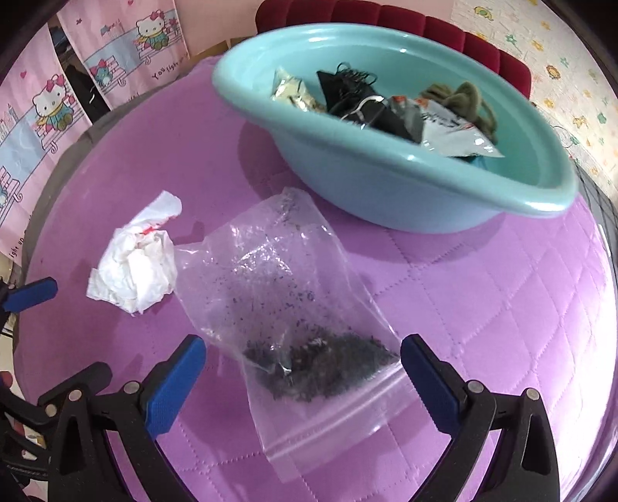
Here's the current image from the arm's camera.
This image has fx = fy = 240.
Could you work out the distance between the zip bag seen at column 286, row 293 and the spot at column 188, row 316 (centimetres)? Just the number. 6.6
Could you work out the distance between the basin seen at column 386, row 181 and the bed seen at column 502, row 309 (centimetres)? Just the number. 13.6
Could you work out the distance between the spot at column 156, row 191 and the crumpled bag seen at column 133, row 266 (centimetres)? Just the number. 10.4
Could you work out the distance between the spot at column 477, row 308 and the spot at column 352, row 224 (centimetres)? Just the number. 11.0
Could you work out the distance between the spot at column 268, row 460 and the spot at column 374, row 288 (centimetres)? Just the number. 12.6
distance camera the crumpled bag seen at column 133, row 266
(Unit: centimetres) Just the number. 10.9
